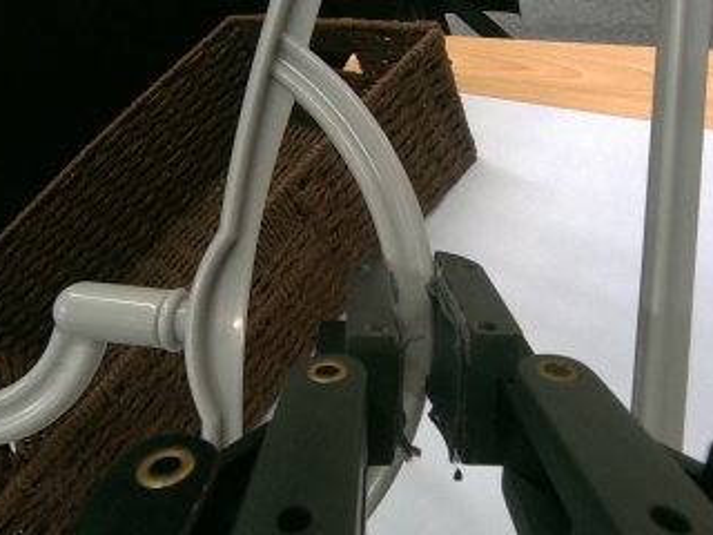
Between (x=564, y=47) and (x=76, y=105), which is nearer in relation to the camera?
(x=564, y=47)

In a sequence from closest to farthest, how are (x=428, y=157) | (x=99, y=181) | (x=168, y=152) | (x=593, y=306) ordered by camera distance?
(x=593, y=306) < (x=428, y=157) < (x=99, y=181) < (x=168, y=152)

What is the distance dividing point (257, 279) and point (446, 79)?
0.600 feet

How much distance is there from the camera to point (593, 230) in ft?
1.005

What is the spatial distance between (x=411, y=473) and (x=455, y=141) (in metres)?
0.231

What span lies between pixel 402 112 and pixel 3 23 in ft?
1.521

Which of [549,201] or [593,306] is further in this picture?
[549,201]

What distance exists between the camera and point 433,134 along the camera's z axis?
340mm

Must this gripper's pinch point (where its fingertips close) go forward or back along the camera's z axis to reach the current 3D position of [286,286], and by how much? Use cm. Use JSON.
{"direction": "forward", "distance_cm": 19.0}

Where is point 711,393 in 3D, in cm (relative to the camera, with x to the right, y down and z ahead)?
(17.5, 6.2, 23.1)

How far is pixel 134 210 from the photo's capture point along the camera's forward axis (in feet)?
1.587

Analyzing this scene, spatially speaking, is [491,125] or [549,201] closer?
[549,201]

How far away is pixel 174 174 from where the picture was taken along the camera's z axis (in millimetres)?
499

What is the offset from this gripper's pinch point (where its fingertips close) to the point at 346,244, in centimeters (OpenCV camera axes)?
(-1.8, -2.2, 21.1)

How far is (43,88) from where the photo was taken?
540 millimetres

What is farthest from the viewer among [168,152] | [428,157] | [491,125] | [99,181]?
[168,152]

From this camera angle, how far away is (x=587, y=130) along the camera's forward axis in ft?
1.154

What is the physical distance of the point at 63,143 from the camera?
56.3 cm

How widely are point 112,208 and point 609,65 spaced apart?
45.9 cm

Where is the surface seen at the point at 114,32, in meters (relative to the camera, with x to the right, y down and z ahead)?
(-0.280, -0.274, 0.566)

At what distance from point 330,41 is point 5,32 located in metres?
0.364

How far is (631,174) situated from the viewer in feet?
1.036

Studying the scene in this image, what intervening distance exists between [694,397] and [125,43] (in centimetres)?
64.9

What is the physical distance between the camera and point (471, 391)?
0.074m

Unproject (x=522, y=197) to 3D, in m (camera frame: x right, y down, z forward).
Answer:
(0.120, -0.051, 0.345)

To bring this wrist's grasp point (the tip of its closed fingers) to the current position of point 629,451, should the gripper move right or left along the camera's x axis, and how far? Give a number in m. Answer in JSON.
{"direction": "right", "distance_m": 0.019}

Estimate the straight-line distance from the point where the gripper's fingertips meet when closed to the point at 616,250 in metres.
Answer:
0.233
